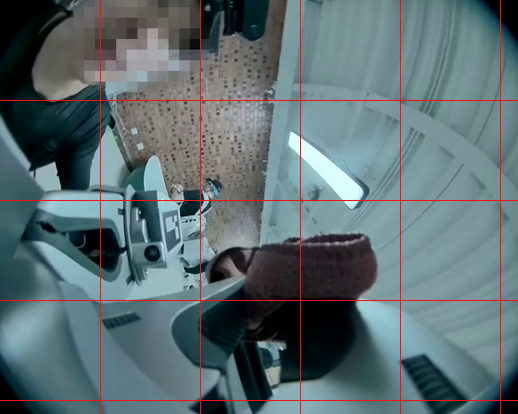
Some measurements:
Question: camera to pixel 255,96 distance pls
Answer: 153 cm

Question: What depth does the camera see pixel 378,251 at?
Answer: 93 cm

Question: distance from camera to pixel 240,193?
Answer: 276 cm

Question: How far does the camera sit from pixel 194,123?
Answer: 160 cm

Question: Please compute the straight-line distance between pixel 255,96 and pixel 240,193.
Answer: 177 cm

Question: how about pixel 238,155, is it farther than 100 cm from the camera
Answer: yes

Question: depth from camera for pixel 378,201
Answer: 91 cm

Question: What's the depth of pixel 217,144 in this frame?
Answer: 193 cm

